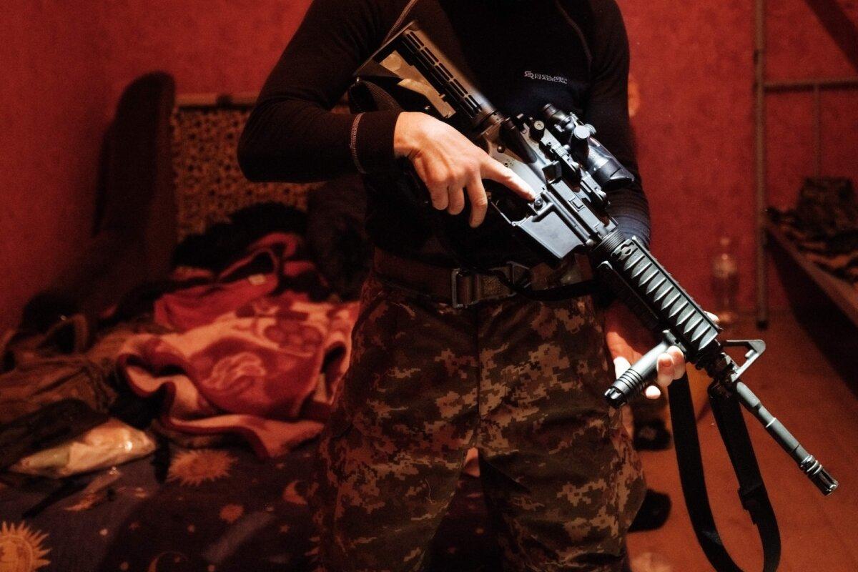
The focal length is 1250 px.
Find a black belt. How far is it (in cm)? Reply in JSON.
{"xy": [480, 282], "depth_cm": 203.6}
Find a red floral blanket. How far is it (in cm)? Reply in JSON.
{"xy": [246, 355], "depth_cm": 318.7}
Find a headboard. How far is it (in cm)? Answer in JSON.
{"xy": [219, 162], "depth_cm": 383.2}
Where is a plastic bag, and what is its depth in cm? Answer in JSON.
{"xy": [89, 452], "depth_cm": 288.4}
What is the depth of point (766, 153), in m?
3.69
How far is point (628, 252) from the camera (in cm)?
200.9
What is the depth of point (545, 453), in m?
2.09
